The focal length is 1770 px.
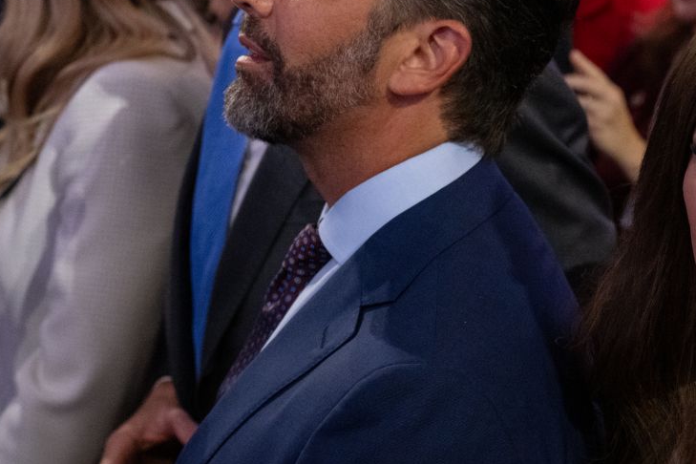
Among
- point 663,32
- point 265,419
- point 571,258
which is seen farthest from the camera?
point 663,32

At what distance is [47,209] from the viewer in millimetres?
3017

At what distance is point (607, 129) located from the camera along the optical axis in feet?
11.8

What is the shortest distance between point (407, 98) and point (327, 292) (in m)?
0.27

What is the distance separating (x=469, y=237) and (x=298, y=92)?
296 mm

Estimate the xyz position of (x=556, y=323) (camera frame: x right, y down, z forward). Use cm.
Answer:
(25, 11, 216)

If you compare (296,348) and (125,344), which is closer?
(296,348)

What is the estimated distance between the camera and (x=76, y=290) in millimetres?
2926

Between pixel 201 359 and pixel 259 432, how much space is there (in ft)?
2.28

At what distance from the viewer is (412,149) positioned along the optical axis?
2.20 metres

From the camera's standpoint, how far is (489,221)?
7.02ft

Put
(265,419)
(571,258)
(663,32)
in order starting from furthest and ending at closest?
(663,32) > (571,258) > (265,419)

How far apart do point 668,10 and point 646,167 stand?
6.71ft

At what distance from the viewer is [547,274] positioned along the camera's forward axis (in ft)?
7.25

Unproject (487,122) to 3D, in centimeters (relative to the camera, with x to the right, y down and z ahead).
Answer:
(18, -14, 224)

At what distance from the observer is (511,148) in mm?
2645

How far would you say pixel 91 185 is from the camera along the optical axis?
2.94 m

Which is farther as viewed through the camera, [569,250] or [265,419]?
[569,250]

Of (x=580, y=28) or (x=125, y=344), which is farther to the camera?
(x=580, y=28)

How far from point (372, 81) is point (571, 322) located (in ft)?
1.27

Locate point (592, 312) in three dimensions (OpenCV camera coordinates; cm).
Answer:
(30, 10, 215)

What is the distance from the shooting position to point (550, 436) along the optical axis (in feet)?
6.68

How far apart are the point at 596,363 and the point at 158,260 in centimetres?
107
